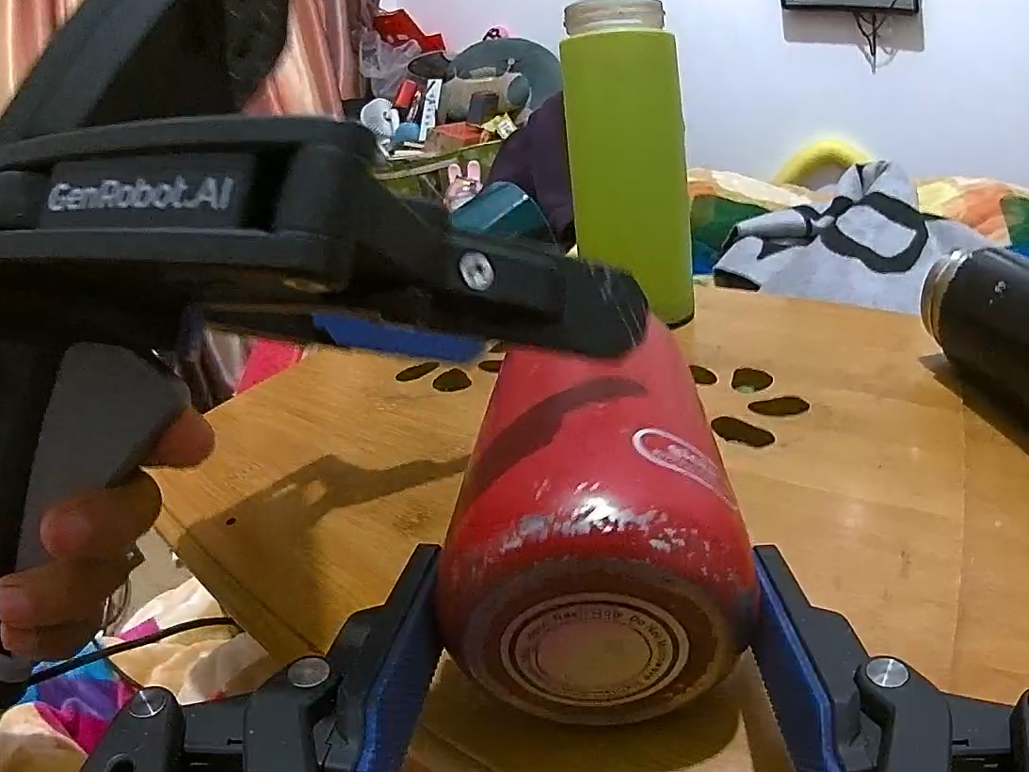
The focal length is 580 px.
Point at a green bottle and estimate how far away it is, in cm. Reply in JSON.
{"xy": [621, 89], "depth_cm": 25.5}
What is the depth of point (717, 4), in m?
1.422
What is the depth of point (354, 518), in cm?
18.9
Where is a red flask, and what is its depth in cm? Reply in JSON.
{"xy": [595, 590], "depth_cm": 8.8}
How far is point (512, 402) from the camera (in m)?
0.123
